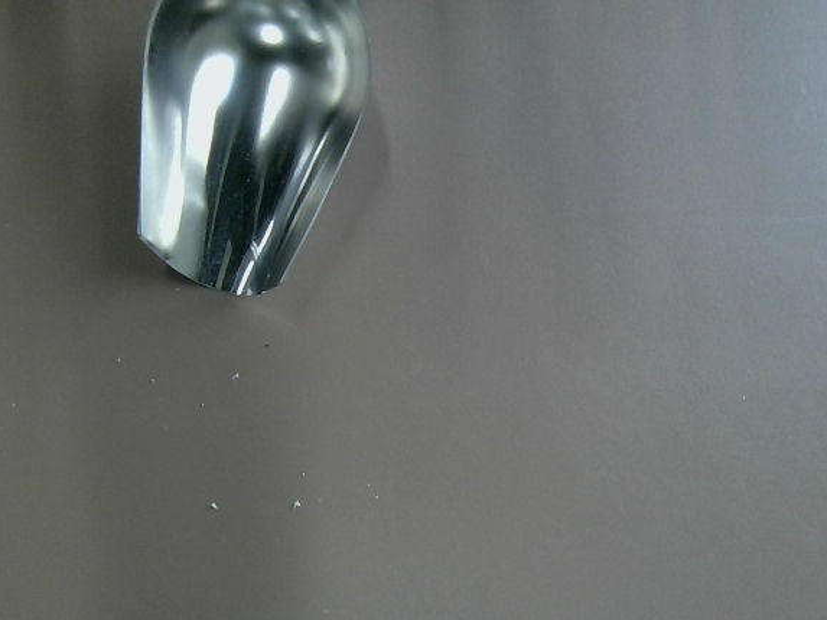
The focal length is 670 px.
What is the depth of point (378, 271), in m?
0.322
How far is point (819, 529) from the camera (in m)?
0.326
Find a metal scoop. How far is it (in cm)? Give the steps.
Pixel: (247, 136)
Opposite edges: (141, 144), (347, 148)
Span in the image = √((347 − 141)² + (148 − 144)²) = 206 px
Actual span ≈ 9.0 cm
Distance = focal length × actual span / span in the image = 670 × 9.0 / 206 = 29.3 cm
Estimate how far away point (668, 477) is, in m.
0.325
